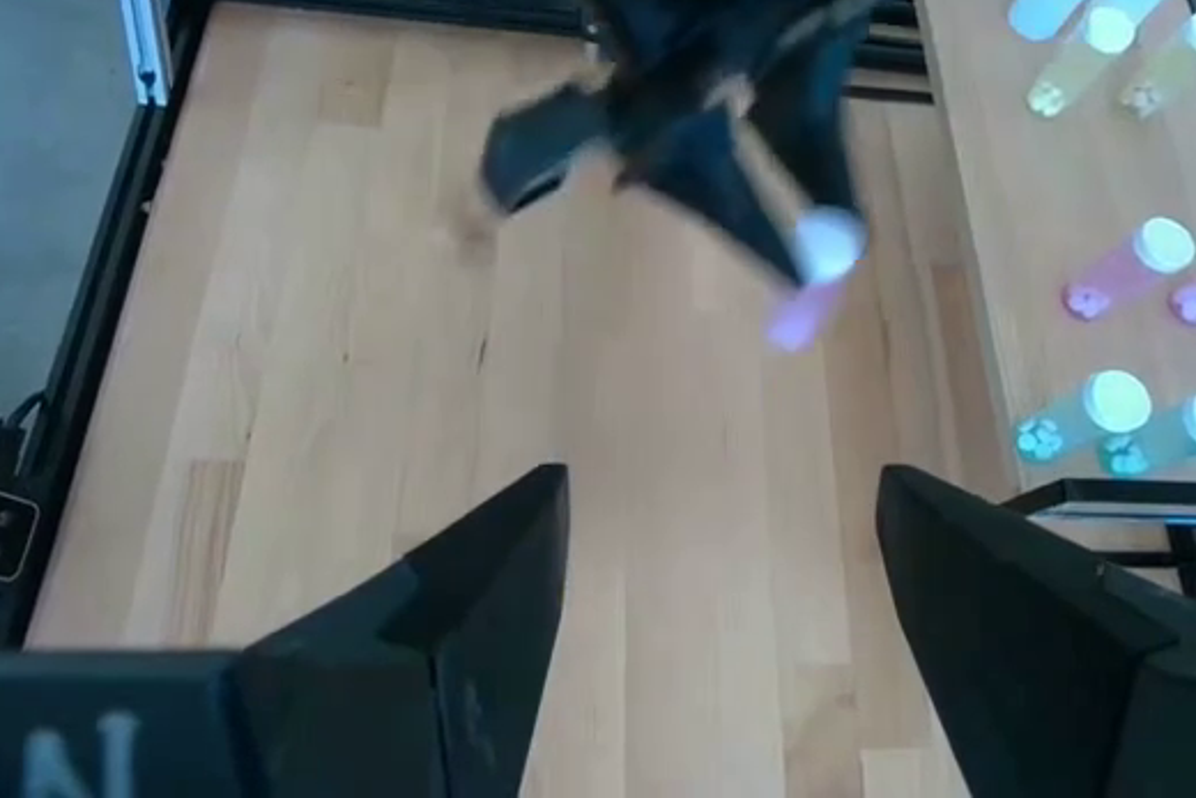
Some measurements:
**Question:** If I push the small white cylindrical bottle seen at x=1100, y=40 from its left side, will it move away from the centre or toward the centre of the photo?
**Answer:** away from the centre

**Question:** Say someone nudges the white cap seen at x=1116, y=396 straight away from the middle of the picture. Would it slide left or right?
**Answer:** right

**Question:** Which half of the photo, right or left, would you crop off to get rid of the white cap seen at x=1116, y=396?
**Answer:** right

